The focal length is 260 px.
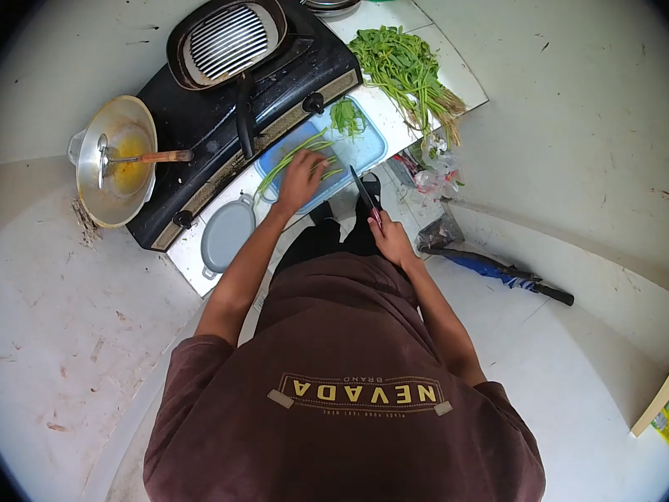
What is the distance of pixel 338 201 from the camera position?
1481mm

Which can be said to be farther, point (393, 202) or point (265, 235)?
point (393, 202)

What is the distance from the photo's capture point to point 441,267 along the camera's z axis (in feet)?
4.654

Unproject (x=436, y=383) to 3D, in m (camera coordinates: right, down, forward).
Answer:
(0.108, 0.141, 0.234)

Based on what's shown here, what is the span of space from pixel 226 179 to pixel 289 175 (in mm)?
175

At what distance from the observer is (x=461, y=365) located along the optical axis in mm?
361

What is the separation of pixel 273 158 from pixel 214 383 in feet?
1.736

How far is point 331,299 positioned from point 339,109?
46.7 cm

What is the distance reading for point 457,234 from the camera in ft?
5.160

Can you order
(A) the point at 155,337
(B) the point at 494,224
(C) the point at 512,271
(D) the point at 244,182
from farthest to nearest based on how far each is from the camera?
(B) the point at 494,224 > (C) the point at 512,271 > (D) the point at 244,182 > (A) the point at 155,337

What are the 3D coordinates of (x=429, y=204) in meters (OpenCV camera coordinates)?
(0.598, -0.297, 1.532)

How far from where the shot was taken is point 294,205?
1.724 feet

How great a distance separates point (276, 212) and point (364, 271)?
0.214m

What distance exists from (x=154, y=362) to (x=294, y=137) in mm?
621

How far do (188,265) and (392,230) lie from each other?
1.958 feet

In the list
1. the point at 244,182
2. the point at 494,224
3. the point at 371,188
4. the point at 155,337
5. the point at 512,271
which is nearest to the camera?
the point at 155,337

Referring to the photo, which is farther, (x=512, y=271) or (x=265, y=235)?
(x=512, y=271)

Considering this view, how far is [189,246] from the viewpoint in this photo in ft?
2.229

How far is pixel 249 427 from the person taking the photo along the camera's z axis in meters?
0.174

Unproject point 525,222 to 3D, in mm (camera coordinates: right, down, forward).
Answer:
(724, -117, 778)

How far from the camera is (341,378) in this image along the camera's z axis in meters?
0.243

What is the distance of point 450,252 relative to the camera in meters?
1.315
